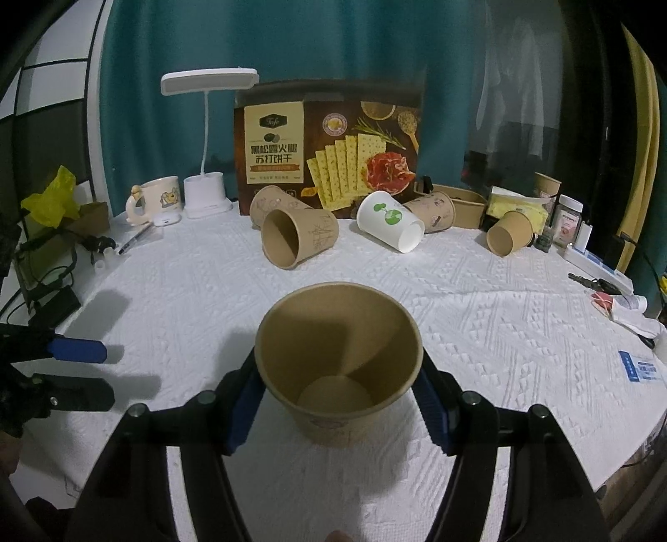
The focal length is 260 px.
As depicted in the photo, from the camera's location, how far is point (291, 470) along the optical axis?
12.1 centimetres

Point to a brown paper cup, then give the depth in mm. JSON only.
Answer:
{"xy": [338, 367], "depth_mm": 166}

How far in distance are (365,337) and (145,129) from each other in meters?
0.754

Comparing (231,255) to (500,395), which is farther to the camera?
(231,255)

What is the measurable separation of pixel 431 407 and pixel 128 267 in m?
0.420

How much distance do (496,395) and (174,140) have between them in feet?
2.481

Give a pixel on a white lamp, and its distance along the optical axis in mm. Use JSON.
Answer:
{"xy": [206, 196], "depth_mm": 479}

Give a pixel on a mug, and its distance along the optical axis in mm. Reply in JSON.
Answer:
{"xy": [161, 198], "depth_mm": 430}

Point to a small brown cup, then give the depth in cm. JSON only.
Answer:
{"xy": [511, 238], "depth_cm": 32.8}

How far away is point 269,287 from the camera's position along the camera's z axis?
27.7cm

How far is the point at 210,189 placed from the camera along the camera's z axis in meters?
0.477

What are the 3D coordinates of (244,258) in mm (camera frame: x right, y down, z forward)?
(-124, -28, 330)

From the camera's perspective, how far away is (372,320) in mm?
136

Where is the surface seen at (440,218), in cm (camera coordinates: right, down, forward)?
(17.0, -10.0, 38.7)

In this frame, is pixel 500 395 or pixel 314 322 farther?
pixel 500 395

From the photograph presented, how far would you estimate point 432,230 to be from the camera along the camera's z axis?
405mm

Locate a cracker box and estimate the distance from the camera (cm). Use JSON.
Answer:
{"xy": [329, 154], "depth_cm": 39.9}

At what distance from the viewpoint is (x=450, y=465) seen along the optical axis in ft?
0.394

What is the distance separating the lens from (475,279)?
0.300 metres

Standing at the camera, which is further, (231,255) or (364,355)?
(231,255)

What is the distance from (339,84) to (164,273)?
0.395 metres

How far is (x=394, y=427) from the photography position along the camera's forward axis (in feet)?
0.486
